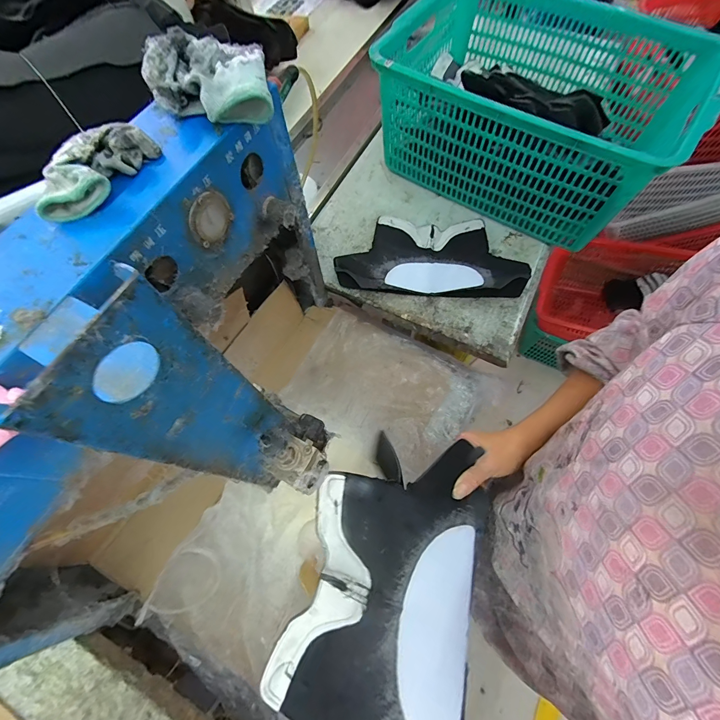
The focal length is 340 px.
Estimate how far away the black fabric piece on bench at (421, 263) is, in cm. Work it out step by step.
Opposite edges: (334, 261), (530, 266)
Physical span ~ 41.5 cm
Span in the image = sqrt((530 - 334)**2 + (266 - 261)**2) = 196 px
Depth = focal length * physical span / span in the image = 340 * 41.5 / 196 = 72.0 cm
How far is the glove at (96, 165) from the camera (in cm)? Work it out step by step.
Opposite edges: (38, 215), (141, 129)
Physical span ~ 12.4 cm
Span in the image = sqrt((141 - 38)**2 + (215 - 129)**2) = 134 px
Depth = focal length * physical span / span in the image = 340 * 12.4 / 134 = 31.5 cm
